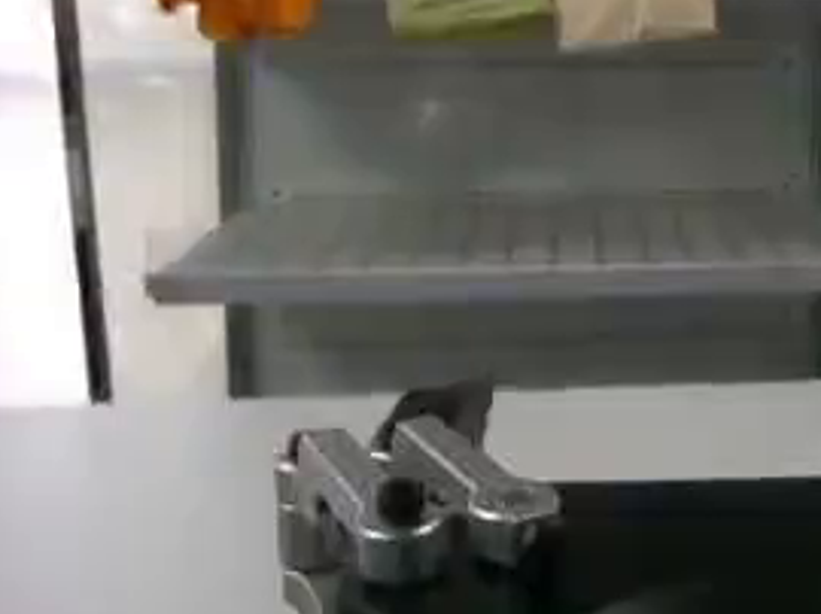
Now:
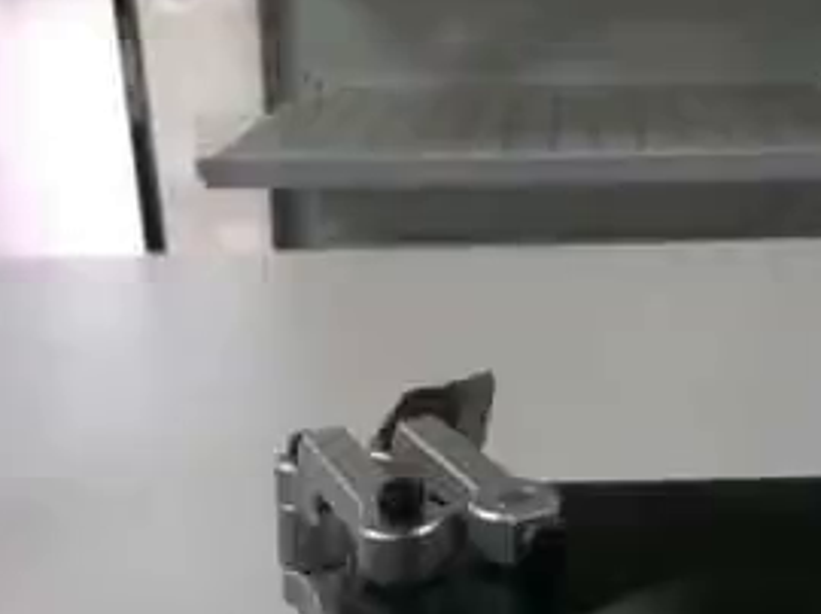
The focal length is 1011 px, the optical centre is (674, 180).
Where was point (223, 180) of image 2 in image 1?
[174, 296]
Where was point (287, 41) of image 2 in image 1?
[245, 148]
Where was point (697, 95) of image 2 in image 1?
[656, 203]
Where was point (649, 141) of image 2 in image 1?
[604, 255]
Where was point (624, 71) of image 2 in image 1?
[584, 178]
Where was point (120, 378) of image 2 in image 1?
[24, 558]
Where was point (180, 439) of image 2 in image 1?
out of view
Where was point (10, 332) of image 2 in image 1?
out of view
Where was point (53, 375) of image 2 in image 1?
out of view
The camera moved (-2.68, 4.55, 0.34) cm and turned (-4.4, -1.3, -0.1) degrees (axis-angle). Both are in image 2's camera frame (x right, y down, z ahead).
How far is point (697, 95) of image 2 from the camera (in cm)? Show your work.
In image 1: (656, 203)
Lens distortion: small
With the camera's turn undone = (656, 203) rotated by (4.4, 1.3, 0.1) degrees = (679, 125)
Disparity in y = 125 - 95 = 30 px
Pixels from centre = 125 - 180 = -55 px
Depth = (focal length × move down - pixels from centre × move ahead) / disparity = (1011 × 4.55 - (-55) × 0.34) / 30 = (4600.05 - (-18.7)) / 30 = 4618.75 / 30 = 154.0 cm
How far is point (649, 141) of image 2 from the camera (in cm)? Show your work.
In image 1: (604, 255)
Lens distortion: small
With the camera's turn undone = (604, 255) rotated by (4.4, 1.3, 0.1) degrees = (627, 177)
Disparity in y = 177 - 141 = 36 px
Pixels from centre = 177 - 180 = -3 px
Depth = (focal length × move down - pixels from centre × move ahead) / disparity = (1011 × 4.55 - (-3) × 0.34) / 36 = (4600.05 - (-1.02)) / 36 = 4601.07 / 36 = 127.8 cm
